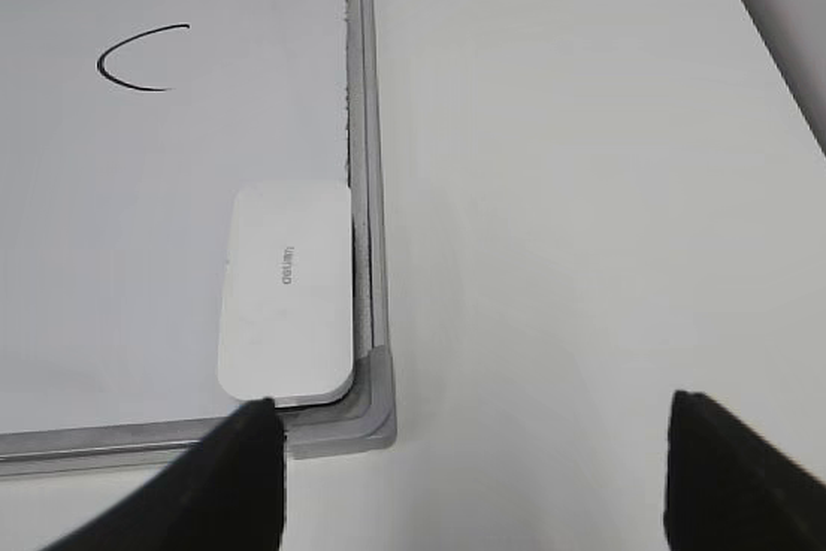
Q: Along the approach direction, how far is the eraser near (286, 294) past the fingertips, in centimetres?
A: approximately 22.3 cm
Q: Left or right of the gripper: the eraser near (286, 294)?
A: left
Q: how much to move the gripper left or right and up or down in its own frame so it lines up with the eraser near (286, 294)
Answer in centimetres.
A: left by 8.6 cm, then down by 7.3 cm
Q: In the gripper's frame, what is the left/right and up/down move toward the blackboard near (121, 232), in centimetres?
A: left by 18.6 cm, then down by 6.2 cm
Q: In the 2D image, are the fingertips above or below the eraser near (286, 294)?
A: below
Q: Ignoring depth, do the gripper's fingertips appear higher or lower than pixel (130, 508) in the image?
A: higher
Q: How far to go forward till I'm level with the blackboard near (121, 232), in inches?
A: approximately 11.1 in
